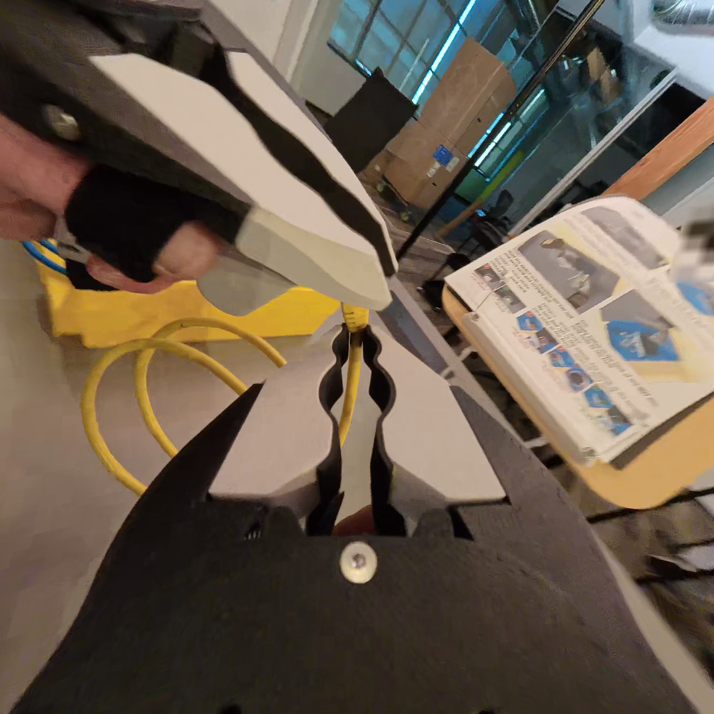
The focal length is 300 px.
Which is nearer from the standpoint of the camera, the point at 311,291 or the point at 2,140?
the point at 2,140

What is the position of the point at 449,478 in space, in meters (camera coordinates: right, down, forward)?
(0.021, 0.027, 0.068)

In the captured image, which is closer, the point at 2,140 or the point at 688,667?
the point at 2,140

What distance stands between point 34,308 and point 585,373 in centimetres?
57.7

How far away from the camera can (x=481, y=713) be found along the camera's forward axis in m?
0.038

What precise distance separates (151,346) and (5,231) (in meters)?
0.063

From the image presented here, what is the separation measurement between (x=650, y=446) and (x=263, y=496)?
0.434 m

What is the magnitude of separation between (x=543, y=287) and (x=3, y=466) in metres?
0.554

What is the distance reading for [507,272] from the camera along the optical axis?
41.3 cm

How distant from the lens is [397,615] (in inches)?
1.73

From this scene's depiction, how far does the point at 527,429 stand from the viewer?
220.2 centimetres

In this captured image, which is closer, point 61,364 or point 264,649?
point 264,649

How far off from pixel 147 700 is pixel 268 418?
2.05 inches

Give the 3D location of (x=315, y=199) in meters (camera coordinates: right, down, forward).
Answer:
(-0.013, -0.048, 0.092)

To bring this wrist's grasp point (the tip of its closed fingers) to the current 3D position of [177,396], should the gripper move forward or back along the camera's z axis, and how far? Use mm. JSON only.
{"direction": "forward", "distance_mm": 143}

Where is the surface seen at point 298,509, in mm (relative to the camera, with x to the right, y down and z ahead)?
(-14, 36, 70)

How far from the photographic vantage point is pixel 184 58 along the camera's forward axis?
0.093 meters

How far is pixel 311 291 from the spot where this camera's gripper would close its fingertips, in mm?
219

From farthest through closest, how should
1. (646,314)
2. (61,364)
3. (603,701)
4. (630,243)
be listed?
(630,243) → (646,314) → (61,364) → (603,701)

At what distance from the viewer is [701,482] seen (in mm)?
3223

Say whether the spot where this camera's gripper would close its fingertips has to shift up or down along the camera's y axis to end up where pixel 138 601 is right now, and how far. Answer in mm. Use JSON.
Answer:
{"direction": "down", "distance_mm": 54}

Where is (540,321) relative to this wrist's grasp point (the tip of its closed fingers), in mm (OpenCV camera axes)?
(235, -31, 233)

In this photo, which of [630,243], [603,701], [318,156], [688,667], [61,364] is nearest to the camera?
[603,701]

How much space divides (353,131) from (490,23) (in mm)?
5833

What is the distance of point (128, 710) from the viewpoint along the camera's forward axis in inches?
1.42

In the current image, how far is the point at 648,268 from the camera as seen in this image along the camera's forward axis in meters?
0.400

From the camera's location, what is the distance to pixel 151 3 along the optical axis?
0.254 feet
